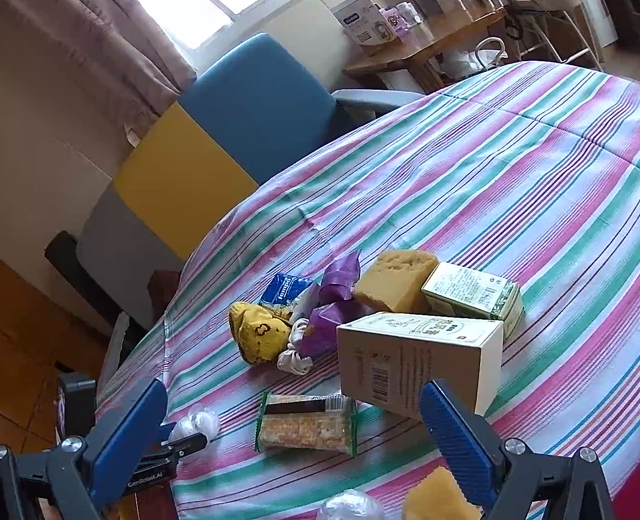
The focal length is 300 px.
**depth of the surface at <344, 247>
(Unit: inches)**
approximately 14 inches

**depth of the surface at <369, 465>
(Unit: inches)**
approximately 7 inches

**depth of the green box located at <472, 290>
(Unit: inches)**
approximately 7 inches

